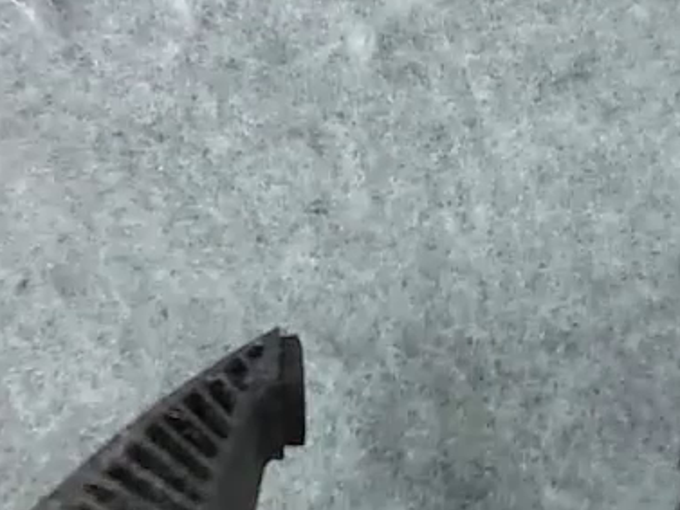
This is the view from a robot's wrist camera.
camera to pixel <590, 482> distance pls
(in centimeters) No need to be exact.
Pixel <590, 482> sits about 15 centimeters away.
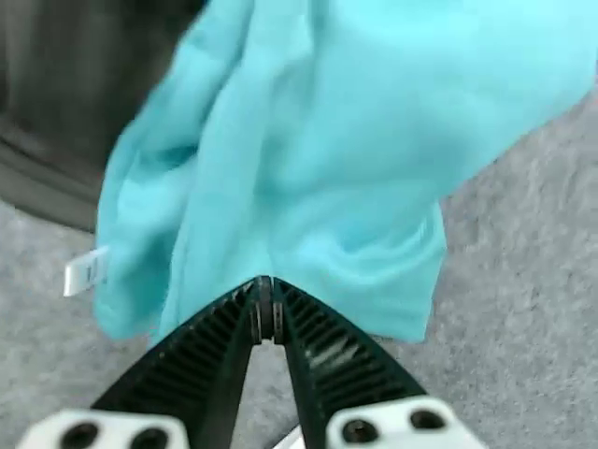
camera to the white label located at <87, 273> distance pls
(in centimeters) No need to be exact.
The white label located at <87, 273> sits about 16 centimeters away.
